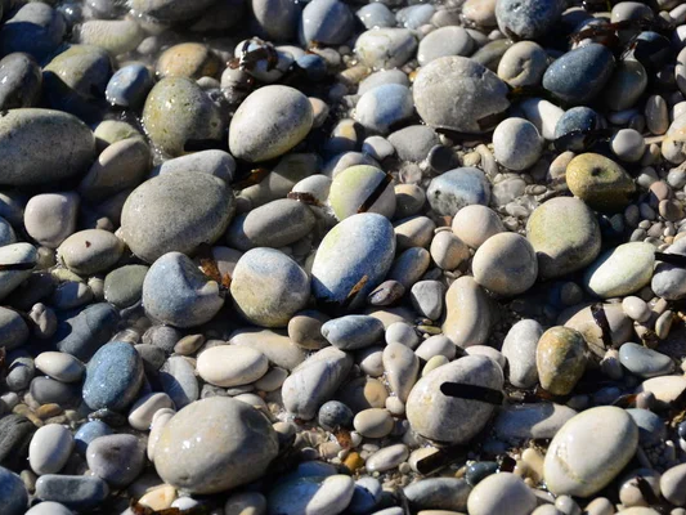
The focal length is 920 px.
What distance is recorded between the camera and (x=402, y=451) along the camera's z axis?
3.24m

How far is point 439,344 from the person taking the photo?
3464mm

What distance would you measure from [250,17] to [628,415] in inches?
124

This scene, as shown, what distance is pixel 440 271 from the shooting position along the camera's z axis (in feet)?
12.6

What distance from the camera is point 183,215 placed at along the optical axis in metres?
3.89

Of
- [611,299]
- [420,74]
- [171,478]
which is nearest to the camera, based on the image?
[171,478]

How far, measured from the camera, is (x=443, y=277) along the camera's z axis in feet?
12.6

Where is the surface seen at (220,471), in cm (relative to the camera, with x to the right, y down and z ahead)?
(-40, 70, 299)

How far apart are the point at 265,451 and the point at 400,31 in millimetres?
2643

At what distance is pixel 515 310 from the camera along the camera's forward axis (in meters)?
3.71

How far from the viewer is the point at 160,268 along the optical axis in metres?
3.73

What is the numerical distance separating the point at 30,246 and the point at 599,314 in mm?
2345

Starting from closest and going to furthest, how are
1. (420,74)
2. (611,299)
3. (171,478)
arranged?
(171,478) → (611,299) → (420,74)

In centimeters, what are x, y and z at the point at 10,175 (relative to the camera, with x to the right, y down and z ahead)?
(-153, -38, 423)

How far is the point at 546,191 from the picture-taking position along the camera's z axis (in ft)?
13.5

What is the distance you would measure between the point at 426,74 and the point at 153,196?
4.69 ft

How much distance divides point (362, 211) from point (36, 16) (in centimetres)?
240

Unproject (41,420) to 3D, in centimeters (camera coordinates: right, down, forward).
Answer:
(-114, 62, 348)

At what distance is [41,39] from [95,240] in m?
1.65

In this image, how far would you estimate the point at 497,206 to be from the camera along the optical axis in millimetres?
4084

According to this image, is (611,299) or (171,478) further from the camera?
(611,299)

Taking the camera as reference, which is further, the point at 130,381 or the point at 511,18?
the point at 511,18
